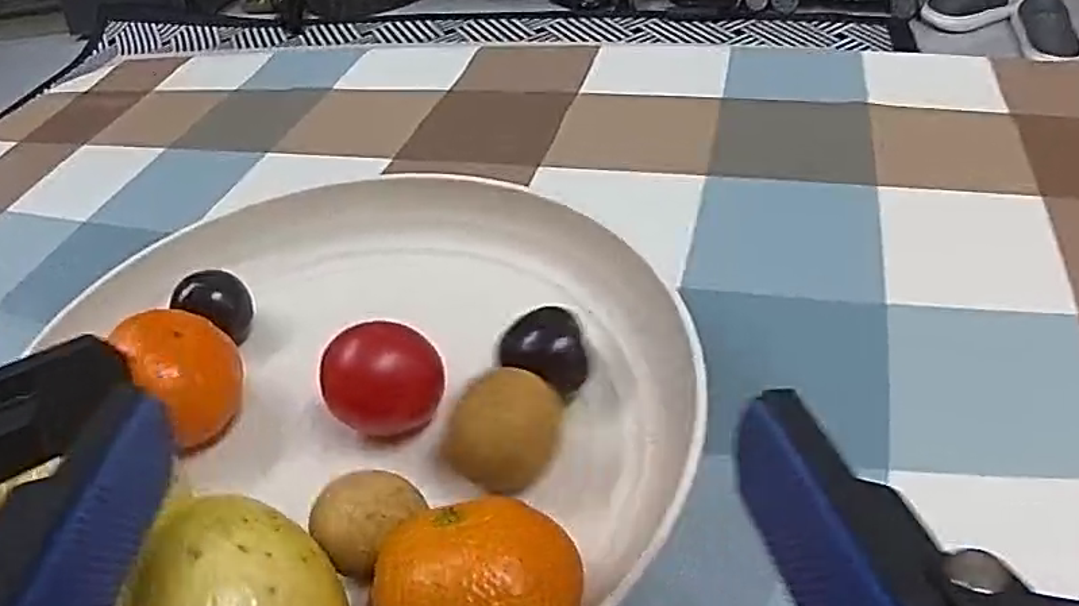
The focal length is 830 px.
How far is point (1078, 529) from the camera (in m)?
0.141
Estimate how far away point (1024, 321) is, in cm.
19.9
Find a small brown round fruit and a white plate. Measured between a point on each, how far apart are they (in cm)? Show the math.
Small brown round fruit: at (501, 433), depth ≈ 17.9 cm
White plate: at (450, 257), depth ≈ 26.6 cm
Offset across the image ≈ 3.5 cm
Depth offset = 26.6 − 17.9 = 8.7 cm
Straight-line distance = √(offset across the image² + depth offset²) = √(3.5² + 8.7²) = 9.4 cm
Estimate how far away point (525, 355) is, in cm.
20.4
